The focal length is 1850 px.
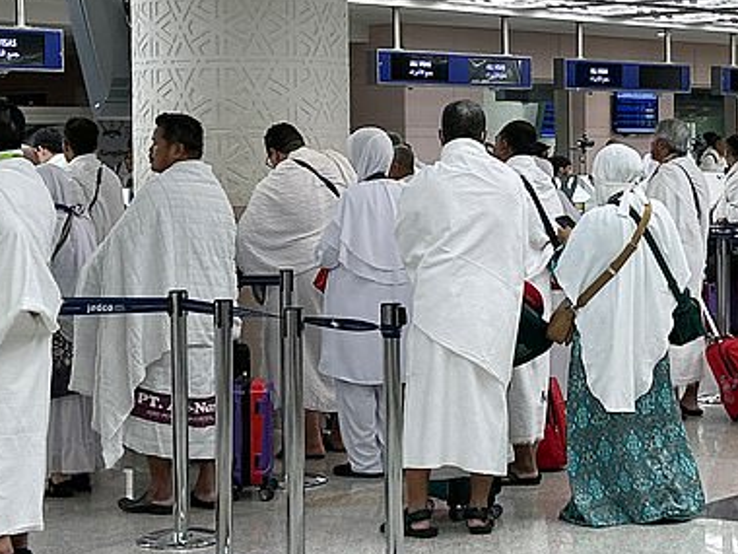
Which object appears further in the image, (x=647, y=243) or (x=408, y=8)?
(x=408, y=8)

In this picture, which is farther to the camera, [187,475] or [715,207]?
[715,207]

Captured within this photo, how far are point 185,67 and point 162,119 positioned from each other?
4000 mm

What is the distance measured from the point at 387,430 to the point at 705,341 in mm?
5124

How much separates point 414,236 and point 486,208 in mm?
331

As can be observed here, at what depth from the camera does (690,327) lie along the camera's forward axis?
8.09 metres

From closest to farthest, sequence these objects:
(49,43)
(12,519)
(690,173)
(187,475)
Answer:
(12,519) < (187,475) < (690,173) < (49,43)

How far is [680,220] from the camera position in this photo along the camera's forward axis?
40.7 ft

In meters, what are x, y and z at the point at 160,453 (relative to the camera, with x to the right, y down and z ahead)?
(-0.99, 0.84, 8.85)

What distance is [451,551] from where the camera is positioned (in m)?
7.81

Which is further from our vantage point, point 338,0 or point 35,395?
point 338,0

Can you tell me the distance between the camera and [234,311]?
775cm

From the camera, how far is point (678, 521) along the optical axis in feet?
27.2

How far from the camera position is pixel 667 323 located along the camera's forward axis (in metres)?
8.15

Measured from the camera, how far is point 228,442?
24.9 feet

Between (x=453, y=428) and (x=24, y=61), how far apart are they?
13894 millimetres

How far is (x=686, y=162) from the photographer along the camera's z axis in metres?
13.6

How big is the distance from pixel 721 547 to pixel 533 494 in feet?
5.09

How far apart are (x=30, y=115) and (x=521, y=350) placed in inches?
756

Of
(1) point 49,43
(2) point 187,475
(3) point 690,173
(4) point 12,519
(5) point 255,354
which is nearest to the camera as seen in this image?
(4) point 12,519

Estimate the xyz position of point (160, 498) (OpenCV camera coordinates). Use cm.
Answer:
(-101, 107, 903)

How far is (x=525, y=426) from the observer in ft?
30.4

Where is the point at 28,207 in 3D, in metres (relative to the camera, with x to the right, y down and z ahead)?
(-1.31, -0.27, 7.18)
